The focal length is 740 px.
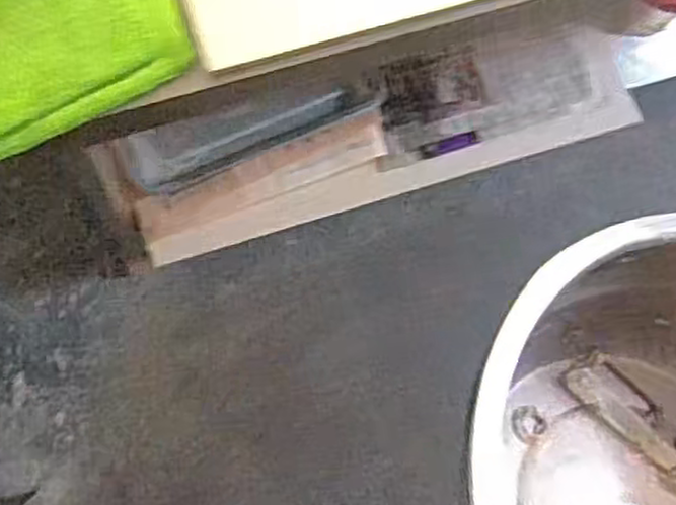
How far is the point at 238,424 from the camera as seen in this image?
136.8 centimetres

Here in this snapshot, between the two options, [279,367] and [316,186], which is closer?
[316,186]

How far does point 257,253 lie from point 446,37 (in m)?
0.52

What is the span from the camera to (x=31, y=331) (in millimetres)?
1331

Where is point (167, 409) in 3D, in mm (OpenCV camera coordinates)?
(-312, 284, 1350)

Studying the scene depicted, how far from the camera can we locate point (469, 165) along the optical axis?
4.064 ft

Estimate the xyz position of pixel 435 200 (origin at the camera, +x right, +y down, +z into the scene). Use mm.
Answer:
(169, -95, 1347)

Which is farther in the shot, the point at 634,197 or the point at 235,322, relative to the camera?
the point at 634,197

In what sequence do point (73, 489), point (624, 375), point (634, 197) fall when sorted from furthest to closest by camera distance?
1. point (634, 197)
2. point (73, 489)
3. point (624, 375)

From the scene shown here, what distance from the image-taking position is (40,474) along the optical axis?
1.30m

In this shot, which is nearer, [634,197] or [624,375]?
[624,375]

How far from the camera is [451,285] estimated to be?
135.6 cm

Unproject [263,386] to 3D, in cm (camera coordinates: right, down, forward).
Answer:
(-14.3, 24.4, 138.7)

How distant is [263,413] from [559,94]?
759 millimetres

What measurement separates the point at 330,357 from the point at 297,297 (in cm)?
12.6

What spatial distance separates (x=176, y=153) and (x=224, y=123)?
8.4 cm

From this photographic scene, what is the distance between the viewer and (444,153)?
1.23 meters

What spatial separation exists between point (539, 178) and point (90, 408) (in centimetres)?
94.1

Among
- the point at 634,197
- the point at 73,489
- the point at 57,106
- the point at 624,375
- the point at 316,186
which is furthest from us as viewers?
the point at 634,197

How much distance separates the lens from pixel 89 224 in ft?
4.39

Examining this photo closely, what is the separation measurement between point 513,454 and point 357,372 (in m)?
0.75

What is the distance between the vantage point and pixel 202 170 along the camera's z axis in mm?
1101

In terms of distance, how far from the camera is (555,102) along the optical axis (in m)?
1.26
